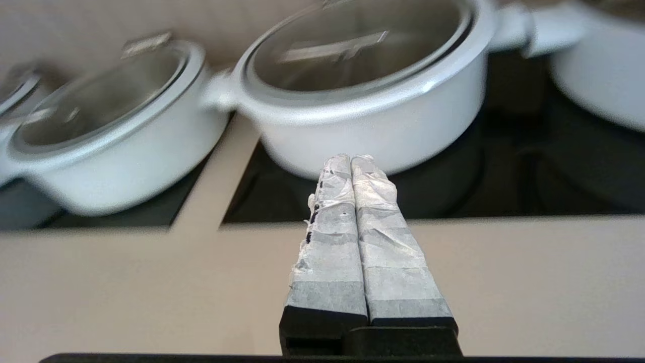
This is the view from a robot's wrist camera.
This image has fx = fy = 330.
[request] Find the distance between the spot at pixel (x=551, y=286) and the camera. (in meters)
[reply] approx. 0.268m
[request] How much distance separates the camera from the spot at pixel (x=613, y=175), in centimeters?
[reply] approx. 31.8cm
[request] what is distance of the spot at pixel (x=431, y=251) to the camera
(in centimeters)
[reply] approx. 32.0cm
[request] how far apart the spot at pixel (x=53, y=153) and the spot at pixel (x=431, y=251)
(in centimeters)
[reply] approx. 48.9cm
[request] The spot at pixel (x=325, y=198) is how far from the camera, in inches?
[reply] approx. 4.0in
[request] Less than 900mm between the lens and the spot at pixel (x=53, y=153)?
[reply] yes
